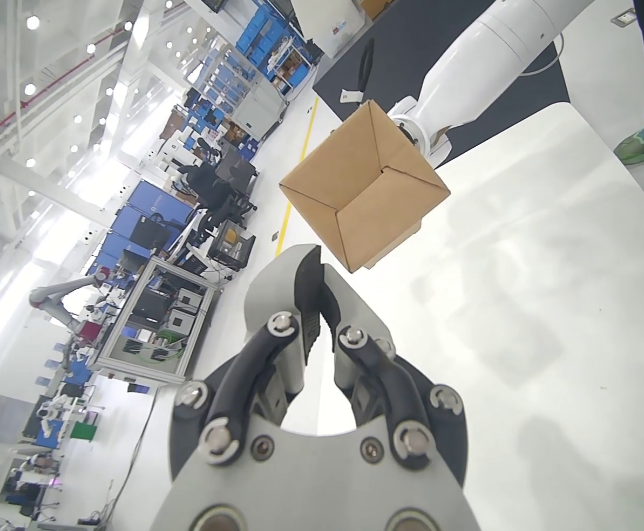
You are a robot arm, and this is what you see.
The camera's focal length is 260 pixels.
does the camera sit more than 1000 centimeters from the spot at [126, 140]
No.

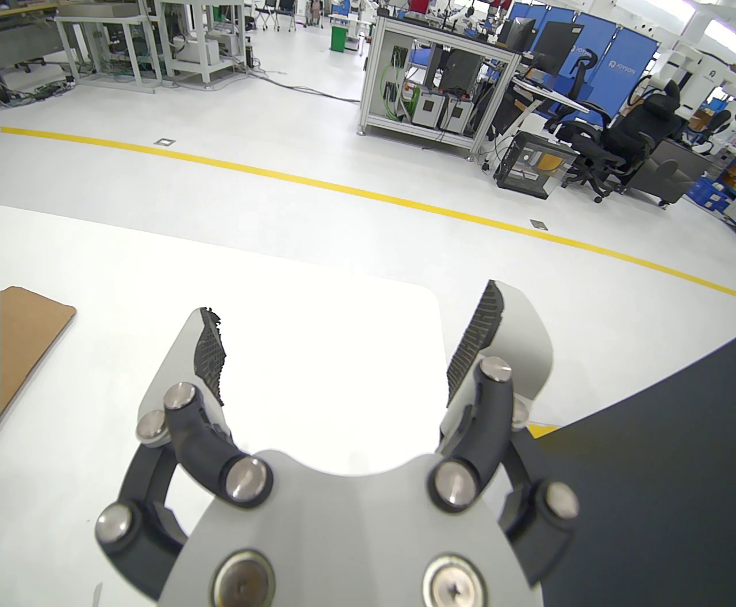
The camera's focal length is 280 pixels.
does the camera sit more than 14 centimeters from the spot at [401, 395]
Yes.

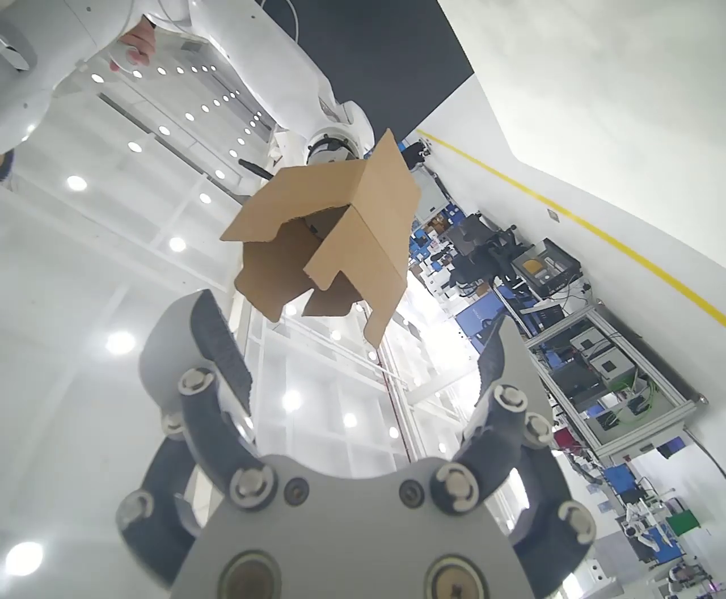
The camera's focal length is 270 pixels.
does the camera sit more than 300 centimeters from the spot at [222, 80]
Yes.

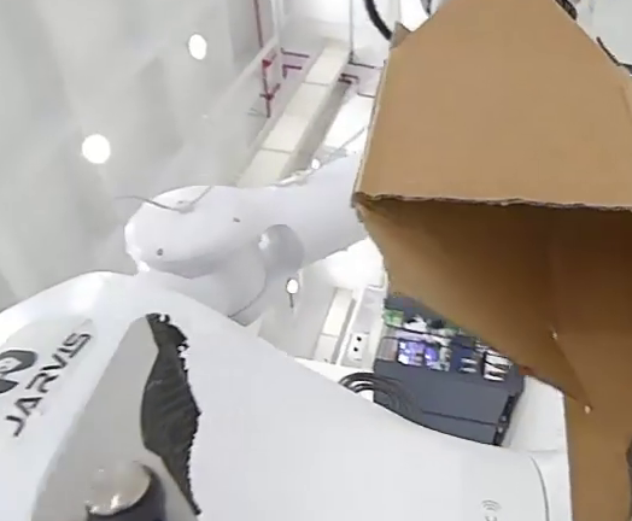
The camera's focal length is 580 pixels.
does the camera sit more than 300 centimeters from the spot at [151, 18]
Yes.

